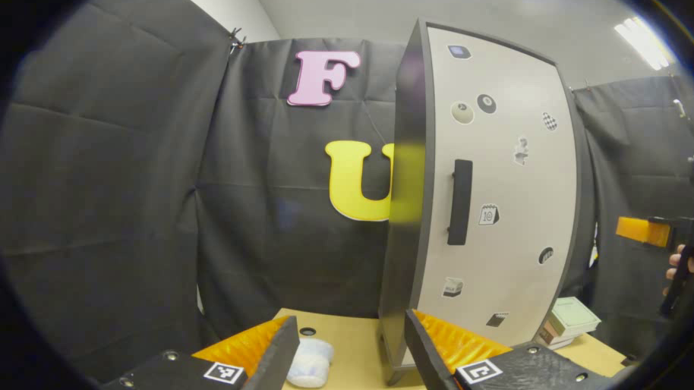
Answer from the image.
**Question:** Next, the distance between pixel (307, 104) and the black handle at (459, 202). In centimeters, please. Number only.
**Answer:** 80.4

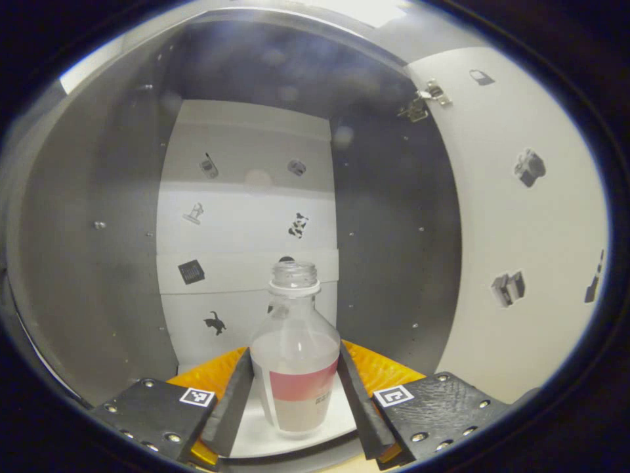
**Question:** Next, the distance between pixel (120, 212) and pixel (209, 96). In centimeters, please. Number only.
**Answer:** 36.5

